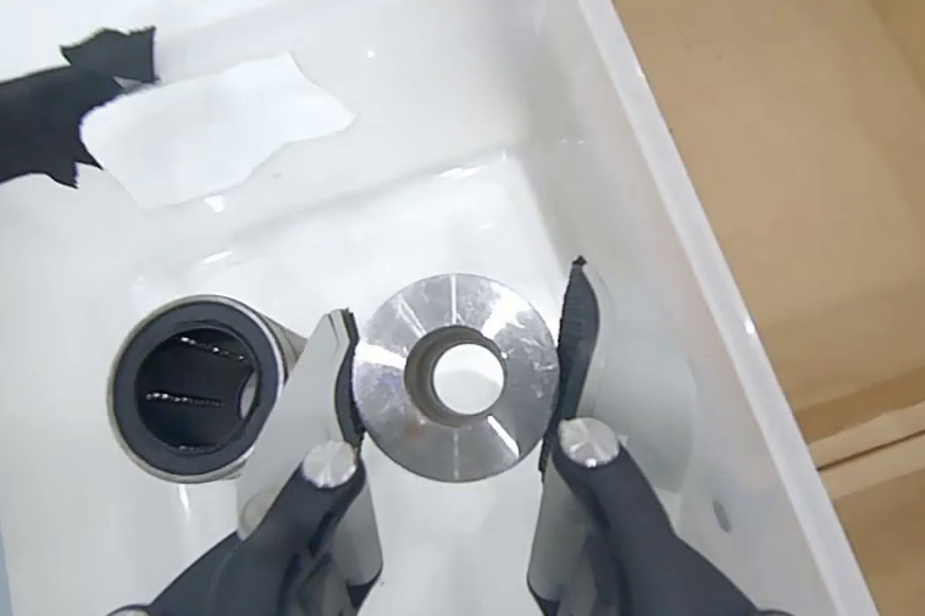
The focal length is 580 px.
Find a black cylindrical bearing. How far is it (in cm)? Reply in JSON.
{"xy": [188, 389], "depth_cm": 18.2}
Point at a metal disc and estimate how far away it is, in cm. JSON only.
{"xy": [457, 454], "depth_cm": 10.6}
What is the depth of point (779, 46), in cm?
24.0
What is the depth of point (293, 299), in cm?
23.1
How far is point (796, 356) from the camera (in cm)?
21.2
